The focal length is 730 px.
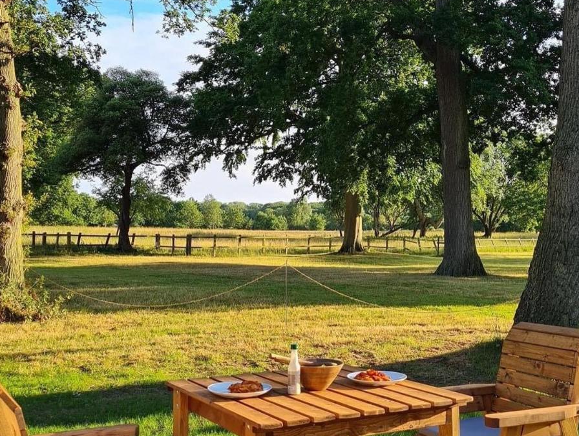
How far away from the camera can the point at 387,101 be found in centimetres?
2323

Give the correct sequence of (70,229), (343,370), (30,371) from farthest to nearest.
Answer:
(70,229) → (30,371) → (343,370)

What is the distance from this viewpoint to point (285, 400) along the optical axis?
10.4ft

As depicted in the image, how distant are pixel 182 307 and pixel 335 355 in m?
5.31

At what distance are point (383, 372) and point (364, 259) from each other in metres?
27.2

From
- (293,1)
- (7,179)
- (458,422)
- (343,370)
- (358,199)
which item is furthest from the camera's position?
(358,199)

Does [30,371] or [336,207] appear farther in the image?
[336,207]

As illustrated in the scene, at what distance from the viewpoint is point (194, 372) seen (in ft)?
26.3

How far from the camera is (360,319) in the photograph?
12143mm

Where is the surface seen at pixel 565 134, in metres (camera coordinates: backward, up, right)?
(-7.67, 0.88, 2.91)

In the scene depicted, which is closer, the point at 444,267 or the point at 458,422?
the point at 458,422

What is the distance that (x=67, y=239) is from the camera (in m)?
36.1

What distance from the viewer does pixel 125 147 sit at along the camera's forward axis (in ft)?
109

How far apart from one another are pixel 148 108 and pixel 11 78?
21912 millimetres

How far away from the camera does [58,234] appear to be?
35595mm

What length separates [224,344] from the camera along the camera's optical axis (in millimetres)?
9721

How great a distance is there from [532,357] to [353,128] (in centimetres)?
1940

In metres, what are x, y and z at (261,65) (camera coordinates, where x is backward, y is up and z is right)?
(-20.40, 4.25, -0.78)

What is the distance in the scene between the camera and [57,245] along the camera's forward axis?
3467 centimetres

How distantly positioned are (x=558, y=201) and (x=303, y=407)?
5484mm

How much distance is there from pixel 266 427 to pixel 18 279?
10.6 metres

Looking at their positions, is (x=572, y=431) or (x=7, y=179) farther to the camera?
(x=7, y=179)

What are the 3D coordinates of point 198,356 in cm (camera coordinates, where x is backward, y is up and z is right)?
(-888, -171, -111)
